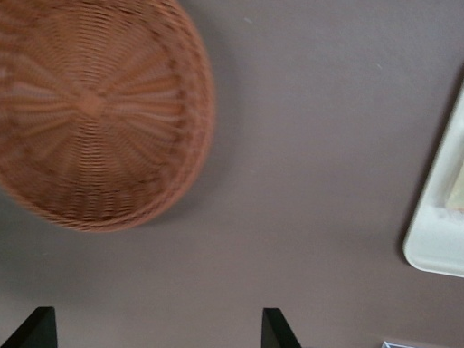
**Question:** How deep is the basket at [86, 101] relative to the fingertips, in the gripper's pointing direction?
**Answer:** 0.282 meters

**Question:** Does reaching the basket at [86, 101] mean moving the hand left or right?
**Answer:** left

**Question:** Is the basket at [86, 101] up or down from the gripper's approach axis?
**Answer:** up

